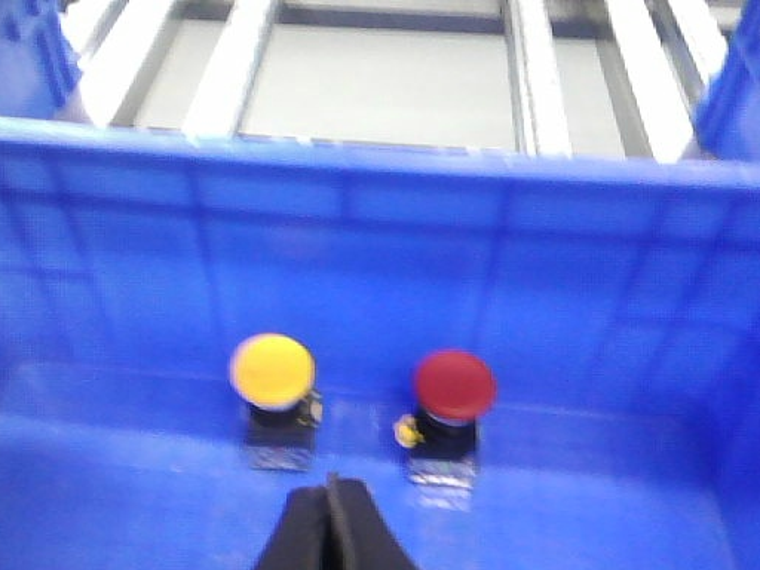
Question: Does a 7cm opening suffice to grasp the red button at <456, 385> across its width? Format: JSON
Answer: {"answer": true}

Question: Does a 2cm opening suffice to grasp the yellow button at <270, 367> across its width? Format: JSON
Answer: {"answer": false}

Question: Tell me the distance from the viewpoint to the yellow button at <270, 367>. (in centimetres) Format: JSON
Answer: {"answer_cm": 33}

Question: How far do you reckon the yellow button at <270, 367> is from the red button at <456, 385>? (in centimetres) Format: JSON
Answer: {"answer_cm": 8}

